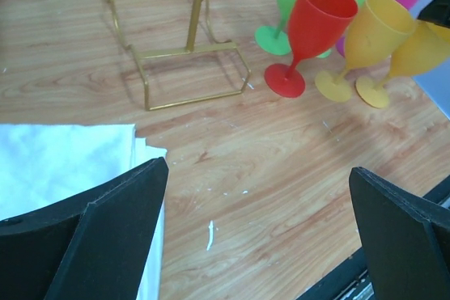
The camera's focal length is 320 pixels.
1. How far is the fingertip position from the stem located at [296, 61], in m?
0.371 metres, roughly.
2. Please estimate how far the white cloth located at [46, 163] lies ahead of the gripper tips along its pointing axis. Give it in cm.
10.1 centimetres from the fingertips.
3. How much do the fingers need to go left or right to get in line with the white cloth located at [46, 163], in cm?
Roughly 22.8 centimetres to the left.
